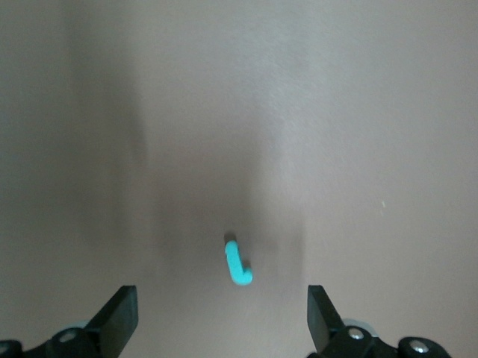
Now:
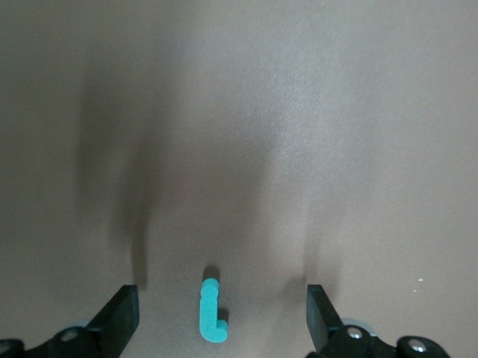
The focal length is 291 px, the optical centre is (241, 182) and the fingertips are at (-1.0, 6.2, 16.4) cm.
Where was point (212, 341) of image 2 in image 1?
[242, 283]
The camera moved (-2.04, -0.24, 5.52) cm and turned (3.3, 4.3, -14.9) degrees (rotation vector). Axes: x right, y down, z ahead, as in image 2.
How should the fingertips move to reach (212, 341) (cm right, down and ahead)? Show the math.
Same point in image 1: (242, 283)
Lens distortion: small
Corrected for the turn = (242, 283) rotated by (-3.3, -4.3, 14.9) degrees = (191, 297)
Parallax in y = 297 - 341 = -44 px
Pixels from centre = 297 - 182 = 115 px
Depth = (focal length × move down - pixels from centre × move ahead) / parallax = (291 × (-0.24) - 115 × 5.52) / (-44) = (-69.84 - 634.8) / (-44) = -704.64 / (-44) = 16.0 cm
Right of the camera ≈ -1.6 cm
Down from the camera ≈ 8.9 cm
From the fingertips = (right, down, depth) - fingertips = (-1.6, 8.9, 16.0) - (-1.0, 6.2, 16.4) = (-0.6, 2.7, -0.4) cm
Between the fingers? no
